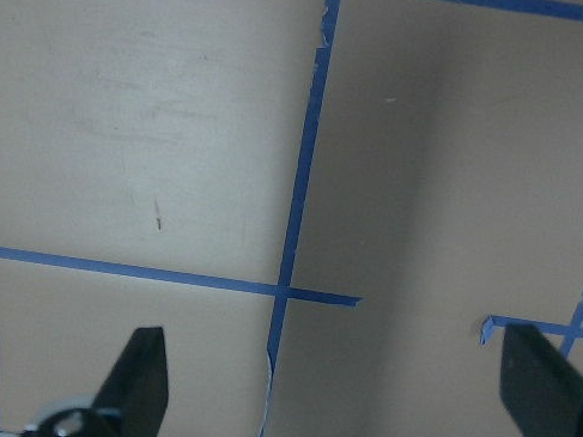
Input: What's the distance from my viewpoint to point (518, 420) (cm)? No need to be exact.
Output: 13 cm.
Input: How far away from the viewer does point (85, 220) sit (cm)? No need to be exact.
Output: 43 cm.
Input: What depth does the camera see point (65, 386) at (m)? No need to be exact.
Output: 0.49 m.
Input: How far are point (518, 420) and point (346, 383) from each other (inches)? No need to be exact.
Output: 14 in.
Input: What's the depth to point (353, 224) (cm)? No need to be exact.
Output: 43 cm.
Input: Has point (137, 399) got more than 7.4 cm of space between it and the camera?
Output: Yes.
